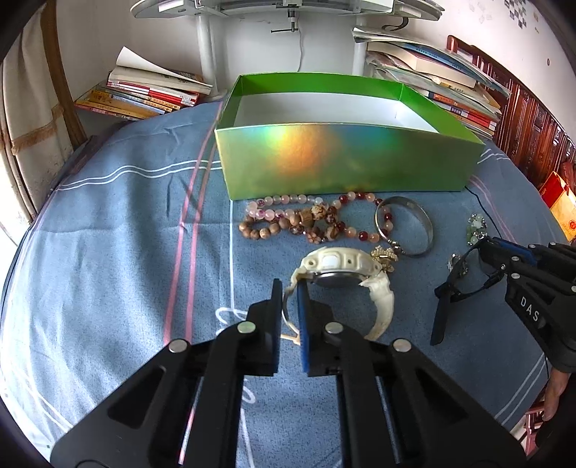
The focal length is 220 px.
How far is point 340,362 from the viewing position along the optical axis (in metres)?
0.064

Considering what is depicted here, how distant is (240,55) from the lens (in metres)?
0.412

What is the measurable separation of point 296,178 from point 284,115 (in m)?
0.191

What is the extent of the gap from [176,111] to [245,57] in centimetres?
23.9

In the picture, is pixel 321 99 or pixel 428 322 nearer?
pixel 428 322

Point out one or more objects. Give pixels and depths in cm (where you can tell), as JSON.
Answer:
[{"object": "cream-white watch", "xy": [342, 267], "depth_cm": 11.4}, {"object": "shiny green box", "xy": [342, 165], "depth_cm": 17.7}, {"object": "metal bangle", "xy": [403, 230]}]

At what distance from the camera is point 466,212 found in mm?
193

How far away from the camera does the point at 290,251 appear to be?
16.7cm

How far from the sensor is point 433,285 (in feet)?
0.471

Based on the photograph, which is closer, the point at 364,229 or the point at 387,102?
the point at 364,229

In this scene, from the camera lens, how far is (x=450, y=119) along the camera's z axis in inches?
8.02

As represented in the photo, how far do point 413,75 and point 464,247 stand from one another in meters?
0.322

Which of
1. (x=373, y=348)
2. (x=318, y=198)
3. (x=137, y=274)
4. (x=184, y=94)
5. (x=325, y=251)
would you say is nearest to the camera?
(x=373, y=348)

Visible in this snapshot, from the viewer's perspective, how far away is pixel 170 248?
0.167m

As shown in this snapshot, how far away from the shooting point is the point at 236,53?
0.405 m

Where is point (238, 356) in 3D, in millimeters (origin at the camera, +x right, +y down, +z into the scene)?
(-16, 43, 64)

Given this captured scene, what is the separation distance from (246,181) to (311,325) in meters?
0.134

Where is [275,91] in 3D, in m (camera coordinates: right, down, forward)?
(-0.019, -0.211, 0.293)
